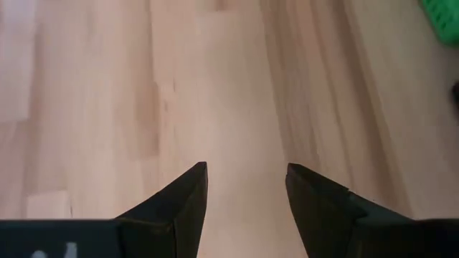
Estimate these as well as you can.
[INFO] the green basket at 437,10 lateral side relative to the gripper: Right.
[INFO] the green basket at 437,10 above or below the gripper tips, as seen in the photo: Above.
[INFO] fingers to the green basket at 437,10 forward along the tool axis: 0.120 meters.
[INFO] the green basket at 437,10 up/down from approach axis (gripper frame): 0.082 meters up.
